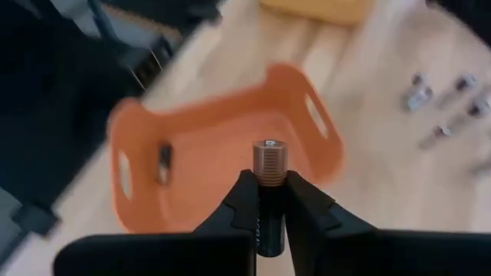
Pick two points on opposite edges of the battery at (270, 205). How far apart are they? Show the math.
Physical size: about 4.6 cm
Endpoints: (270, 139), (270, 257)
Size in pixels = 257 - 139 = 118 px
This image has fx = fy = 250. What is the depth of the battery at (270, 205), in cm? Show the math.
Depth = focal length * physical size / size in pixels = 250 * 4.6 / 118 = 9.7 cm
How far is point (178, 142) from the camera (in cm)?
30.7
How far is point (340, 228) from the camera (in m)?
0.062
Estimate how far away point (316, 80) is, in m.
0.345
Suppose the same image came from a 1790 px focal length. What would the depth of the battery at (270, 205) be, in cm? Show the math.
Depth = focal length * physical size / size in pixels = 1790 * 4.6 / 118 = 69.8 cm
